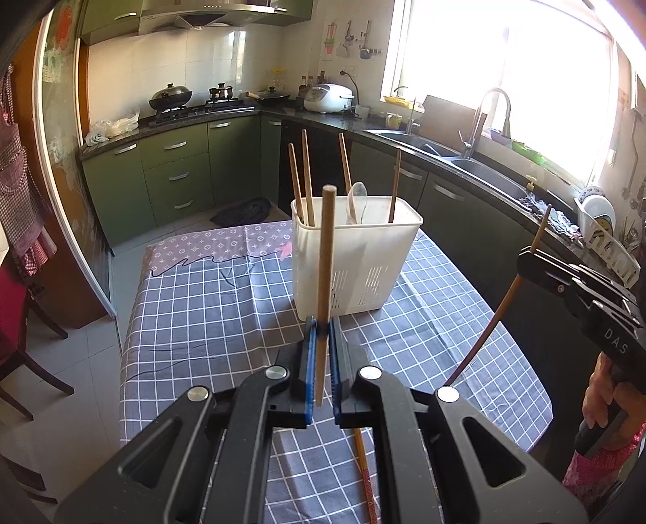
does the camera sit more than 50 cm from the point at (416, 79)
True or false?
True.
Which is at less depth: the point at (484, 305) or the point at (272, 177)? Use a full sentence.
In the depth comparison of the point at (484, 305) and the point at (272, 177), the closer one is the point at (484, 305).
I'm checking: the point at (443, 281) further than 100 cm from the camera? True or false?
False.
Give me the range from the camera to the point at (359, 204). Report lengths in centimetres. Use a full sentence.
From the viewpoint of this photo, the point at (359, 204) is 29.3 cm away.
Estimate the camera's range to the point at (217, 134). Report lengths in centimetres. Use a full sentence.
Judging by eye, the point at (217, 134) is 138.2 cm from the camera.
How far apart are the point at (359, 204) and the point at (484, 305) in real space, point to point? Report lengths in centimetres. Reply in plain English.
Straight-line distance, the point at (359, 204) to the point at (484, 305): 31.3 cm.
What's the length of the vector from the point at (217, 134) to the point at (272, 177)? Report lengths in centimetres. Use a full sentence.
The actual distance between the point at (217, 134) and the point at (272, 177) is close to 51.8 cm.
